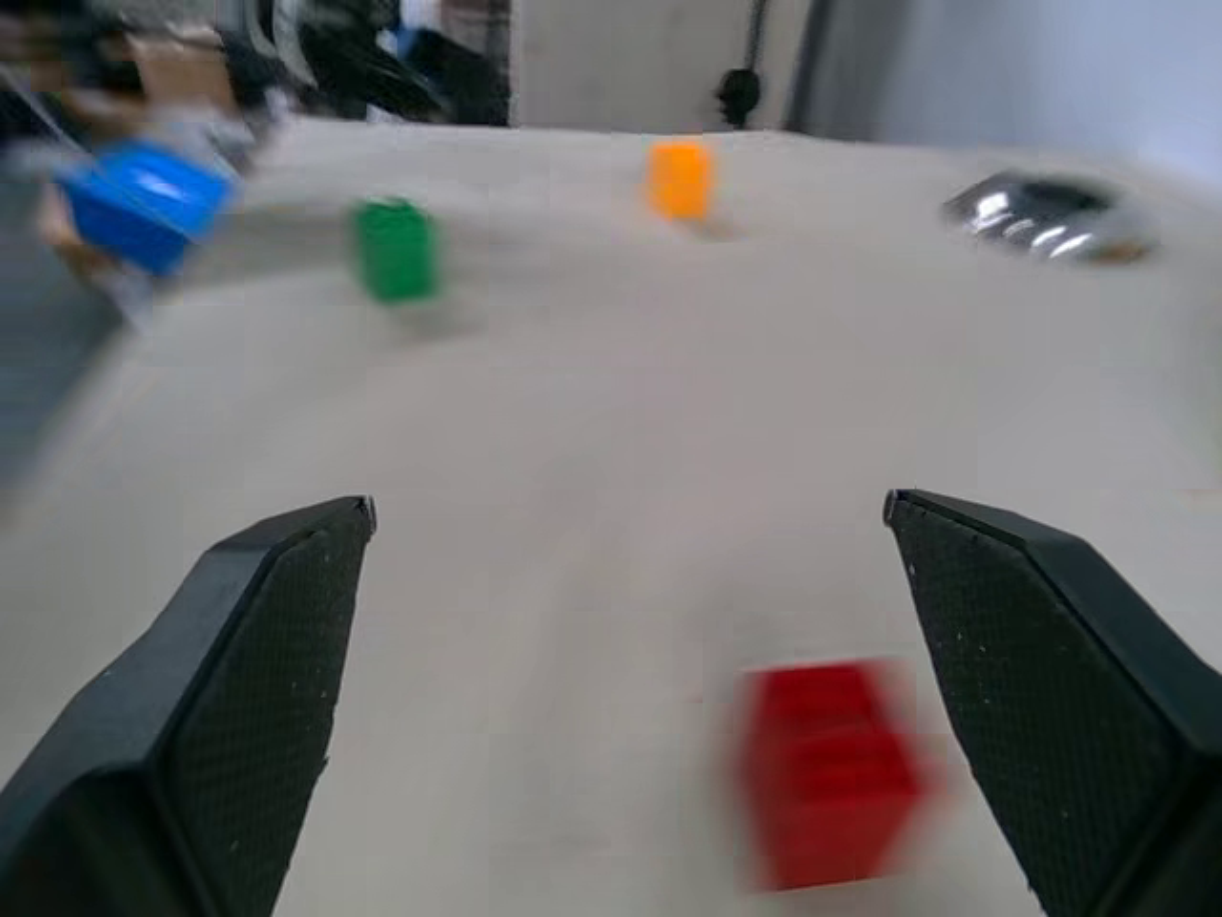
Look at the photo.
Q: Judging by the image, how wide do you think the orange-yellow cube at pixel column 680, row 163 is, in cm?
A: Approx. 4.1 cm
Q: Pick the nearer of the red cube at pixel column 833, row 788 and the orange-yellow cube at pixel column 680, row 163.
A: The red cube
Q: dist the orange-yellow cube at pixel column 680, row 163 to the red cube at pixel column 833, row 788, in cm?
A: Approx. 42.0 cm
